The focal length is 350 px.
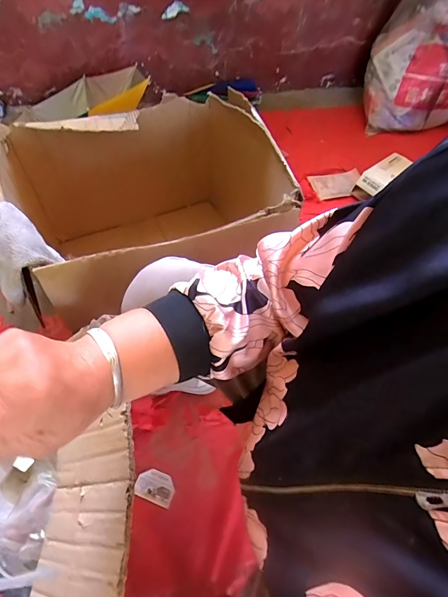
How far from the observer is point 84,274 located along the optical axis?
568 millimetres

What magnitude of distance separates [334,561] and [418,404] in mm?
126

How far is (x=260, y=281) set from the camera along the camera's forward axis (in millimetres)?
331

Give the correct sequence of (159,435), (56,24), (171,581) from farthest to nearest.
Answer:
(56,24), (159,435), (171,581)

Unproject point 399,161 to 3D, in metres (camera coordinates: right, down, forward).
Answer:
(0.601, -0.472, 1.194)

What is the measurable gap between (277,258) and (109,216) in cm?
87.6

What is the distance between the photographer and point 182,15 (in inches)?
51.80

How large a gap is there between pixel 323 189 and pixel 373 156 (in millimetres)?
372

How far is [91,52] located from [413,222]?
1.569 m

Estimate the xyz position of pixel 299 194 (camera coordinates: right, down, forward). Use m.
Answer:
(0.146, -0.202, 0.676)

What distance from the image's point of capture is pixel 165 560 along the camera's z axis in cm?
67.2

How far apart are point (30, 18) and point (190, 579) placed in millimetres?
1699

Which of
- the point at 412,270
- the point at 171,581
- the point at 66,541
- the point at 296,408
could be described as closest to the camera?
the point at 412,270

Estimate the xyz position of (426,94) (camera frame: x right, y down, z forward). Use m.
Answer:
(0.717, -0.726, 1.220)

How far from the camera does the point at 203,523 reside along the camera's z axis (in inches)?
28.49

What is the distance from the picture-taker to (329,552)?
0.791 ft

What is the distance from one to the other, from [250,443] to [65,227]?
913 mm

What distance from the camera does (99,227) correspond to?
1.068 m

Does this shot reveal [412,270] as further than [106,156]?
No

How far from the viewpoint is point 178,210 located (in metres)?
1.092

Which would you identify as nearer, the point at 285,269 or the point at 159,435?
the point at 285,269

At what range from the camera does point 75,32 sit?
1.255m

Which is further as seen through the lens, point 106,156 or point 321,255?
point 106,156
